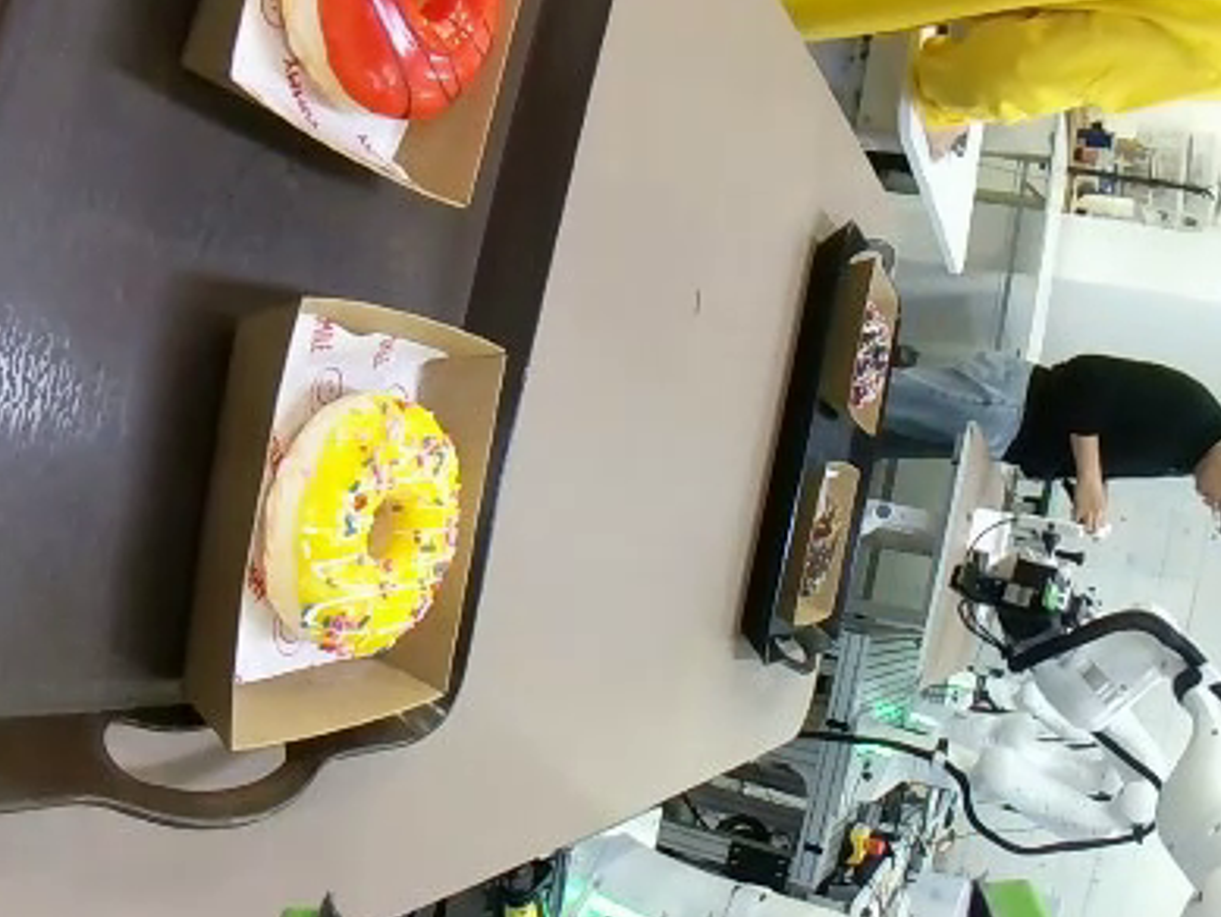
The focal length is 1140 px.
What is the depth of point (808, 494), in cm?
97.0
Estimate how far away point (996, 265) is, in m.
4.459
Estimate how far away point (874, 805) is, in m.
2.801
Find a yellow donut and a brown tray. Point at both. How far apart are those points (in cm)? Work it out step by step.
Yellow donut: pixel (365, 488), depth ≈ 37.7 cm
Brown tray: pixel (127, 205), depth ≈ 29.2 cm
Difference in the image plane ≈ 9.5 cm
Depth difference = 37.7 - 29.2 = 8.5 cm
Straight-line distance = √(difference in the image plane² + depth difference²) = √(9.5² + 8.5²) = 12.7 cm
